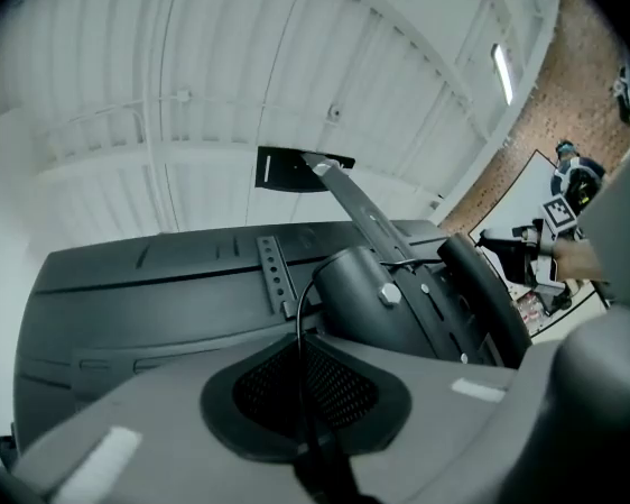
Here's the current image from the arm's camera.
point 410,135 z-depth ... 1688 mm.
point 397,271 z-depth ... 185 mm.
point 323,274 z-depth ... 114 mm.
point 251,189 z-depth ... 1511 mm.
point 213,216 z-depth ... 1541 mm.
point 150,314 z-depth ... 138 mm.
